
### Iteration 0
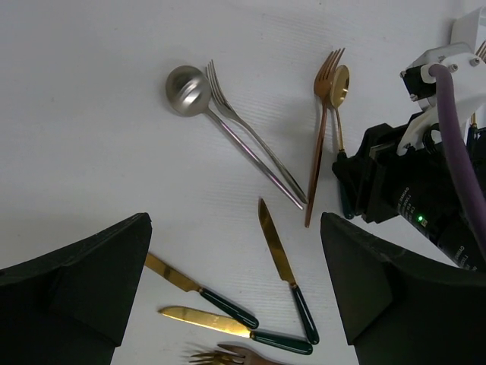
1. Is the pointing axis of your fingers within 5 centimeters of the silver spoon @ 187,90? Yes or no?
No
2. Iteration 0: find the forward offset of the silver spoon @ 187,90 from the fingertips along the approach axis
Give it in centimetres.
Approximately 18.3 centimeters
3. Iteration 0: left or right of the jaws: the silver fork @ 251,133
Right

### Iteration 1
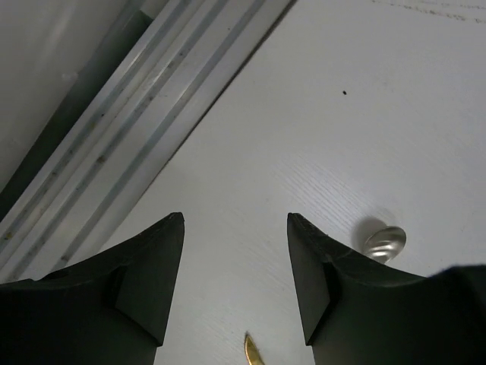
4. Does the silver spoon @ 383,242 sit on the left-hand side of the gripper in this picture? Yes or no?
No
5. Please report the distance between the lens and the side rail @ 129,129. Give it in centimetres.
Approximately 31.0 centimeters
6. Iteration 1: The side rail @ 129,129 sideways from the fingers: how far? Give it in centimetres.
Left: 11.5 centimeters
